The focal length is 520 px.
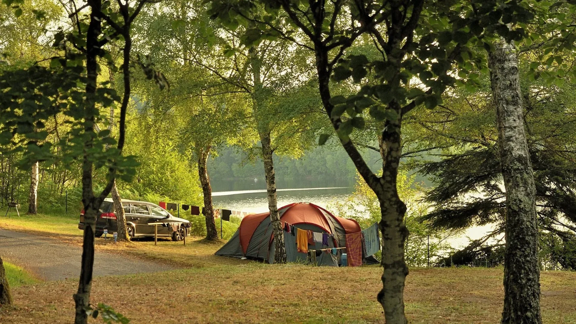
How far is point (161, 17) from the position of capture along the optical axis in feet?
44.0

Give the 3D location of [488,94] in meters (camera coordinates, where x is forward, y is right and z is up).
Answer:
(12.75, 4.91, 1.65)

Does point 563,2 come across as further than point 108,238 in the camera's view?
No

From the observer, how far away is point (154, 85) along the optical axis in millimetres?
14117

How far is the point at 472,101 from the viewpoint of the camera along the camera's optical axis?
43.9 ft

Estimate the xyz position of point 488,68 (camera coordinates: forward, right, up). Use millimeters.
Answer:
(5520, 2124, 985)

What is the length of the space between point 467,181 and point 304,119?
4955mm

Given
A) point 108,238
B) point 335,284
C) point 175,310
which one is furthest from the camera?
point 108,238

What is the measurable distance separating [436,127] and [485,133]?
122 cm

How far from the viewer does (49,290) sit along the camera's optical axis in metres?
7.77

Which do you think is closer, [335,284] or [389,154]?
[389,154]

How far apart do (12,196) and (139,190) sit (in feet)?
19.6

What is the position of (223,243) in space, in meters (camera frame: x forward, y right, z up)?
(19.66, -2.45, -3.08)

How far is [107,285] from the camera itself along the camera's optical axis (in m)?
8.75

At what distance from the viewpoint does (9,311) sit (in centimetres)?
593

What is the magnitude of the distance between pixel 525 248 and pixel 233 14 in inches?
146

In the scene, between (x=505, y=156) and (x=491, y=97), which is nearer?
(x=505, y=156)

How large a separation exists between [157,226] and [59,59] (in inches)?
630

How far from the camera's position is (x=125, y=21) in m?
3.63

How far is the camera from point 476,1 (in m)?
3.30

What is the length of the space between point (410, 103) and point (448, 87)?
9.68 metres

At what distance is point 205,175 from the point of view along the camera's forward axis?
19.2 m

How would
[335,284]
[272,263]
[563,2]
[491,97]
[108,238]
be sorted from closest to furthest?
[563,2] < [335,284] < [491,97] < [272,263] < [108,238]
